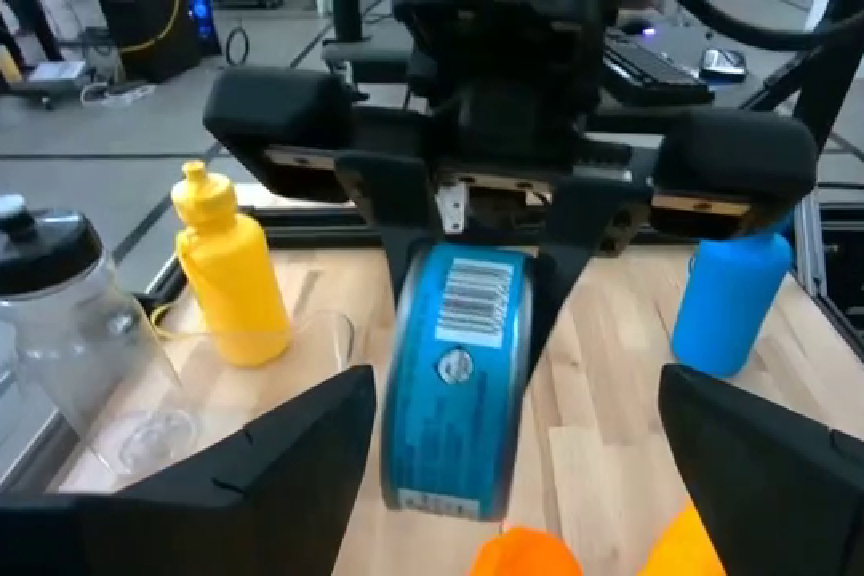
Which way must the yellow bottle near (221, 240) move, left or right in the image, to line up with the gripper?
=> right
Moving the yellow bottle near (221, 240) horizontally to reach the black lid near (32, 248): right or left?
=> left
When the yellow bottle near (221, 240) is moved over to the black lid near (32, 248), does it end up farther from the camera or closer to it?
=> closer
